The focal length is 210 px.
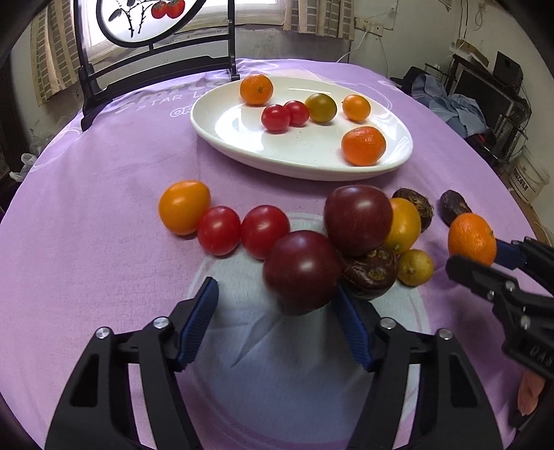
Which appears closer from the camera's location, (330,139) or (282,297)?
(282,297)

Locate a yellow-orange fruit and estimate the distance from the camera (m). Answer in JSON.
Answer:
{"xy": [405, 225], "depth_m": 0.119}

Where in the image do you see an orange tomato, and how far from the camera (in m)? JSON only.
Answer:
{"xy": [184, 206], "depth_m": 0.126}

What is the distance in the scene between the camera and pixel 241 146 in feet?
0.636

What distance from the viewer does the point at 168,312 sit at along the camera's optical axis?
0.362 ft

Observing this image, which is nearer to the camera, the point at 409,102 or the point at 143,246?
the point at 143,246

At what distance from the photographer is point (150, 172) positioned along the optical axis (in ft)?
0.596

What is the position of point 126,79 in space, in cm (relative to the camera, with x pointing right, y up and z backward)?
(-32.4, 32.8, -29.6)

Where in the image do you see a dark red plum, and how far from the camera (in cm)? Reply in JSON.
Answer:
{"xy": [302, 272], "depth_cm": 9.2}

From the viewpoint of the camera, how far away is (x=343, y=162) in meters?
0.189

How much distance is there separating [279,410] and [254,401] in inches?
0.55

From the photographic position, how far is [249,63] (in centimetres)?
42.6

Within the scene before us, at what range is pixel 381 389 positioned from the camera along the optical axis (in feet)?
0.141

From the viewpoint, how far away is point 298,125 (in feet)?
0.747

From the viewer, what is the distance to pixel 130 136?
8.85 inches

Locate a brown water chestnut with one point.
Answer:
(372,273)

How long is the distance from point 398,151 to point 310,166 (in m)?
0.125

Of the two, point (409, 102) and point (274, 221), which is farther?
point (409, 102)

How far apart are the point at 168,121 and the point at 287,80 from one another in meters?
0.194

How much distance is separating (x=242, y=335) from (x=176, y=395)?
0.216 feet

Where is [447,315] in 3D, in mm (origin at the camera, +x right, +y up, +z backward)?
(128, -65, -108)
